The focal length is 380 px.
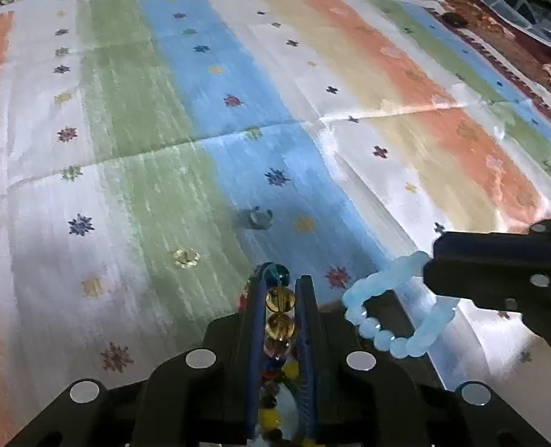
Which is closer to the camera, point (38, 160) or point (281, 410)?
point (281, 410)

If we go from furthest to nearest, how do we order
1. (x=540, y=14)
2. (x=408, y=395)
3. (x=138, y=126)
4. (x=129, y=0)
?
(x=540, y=14), (x=129, y=0), (x=138, y=126), (x=408, y=395)

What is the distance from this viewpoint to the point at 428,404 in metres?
0.07

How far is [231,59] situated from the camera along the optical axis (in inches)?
18.25

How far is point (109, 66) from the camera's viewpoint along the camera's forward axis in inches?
16.05

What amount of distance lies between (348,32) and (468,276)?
59.6 cm

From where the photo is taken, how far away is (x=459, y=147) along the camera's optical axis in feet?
1.56

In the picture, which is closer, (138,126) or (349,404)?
(349,404)

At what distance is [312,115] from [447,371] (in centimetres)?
31.8

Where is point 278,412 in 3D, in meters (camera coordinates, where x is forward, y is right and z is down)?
(0.235, 0.002, 0.130)

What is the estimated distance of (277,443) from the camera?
0.23m

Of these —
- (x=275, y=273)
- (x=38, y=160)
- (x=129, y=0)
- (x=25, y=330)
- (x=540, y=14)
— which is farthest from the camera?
(x=540, y=14)

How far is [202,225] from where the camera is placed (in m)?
0.32

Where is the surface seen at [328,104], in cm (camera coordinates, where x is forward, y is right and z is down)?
(45.3, 6.7, -15.0)

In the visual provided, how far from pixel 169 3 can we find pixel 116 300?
19.87 inches

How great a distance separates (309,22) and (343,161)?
1.117 feet

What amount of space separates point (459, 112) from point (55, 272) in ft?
1.94

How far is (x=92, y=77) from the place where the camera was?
39.0cm

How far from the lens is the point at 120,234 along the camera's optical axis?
0.29 m

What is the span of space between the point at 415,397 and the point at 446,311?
0.11m

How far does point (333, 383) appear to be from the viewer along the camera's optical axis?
77mm

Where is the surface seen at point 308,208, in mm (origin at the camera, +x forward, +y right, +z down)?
(356, 31, -15)

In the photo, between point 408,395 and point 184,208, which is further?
point 184,208
